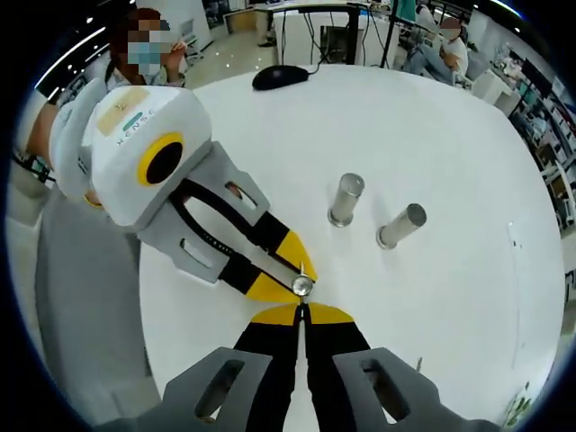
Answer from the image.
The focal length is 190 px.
From the lens, point [292, 322] is about 8.3 centimeters away.
In this image, the depth of point [238, 71] is roughly 176.6 centimeters.
Of the pair point [209, 312] and point [259, 220], the one farther out is point [209, 312].
In this image, the depth of point [205, 301] is roughly 17.0 centimeters.
The depth of point [256, 213] is 12.9 centimeters.
Point [386, 241] has a depth from the camera of 17.4 centimeters.
The vector from point [238, 71] to point [205, 301] has a length of 258.7 centimeters.
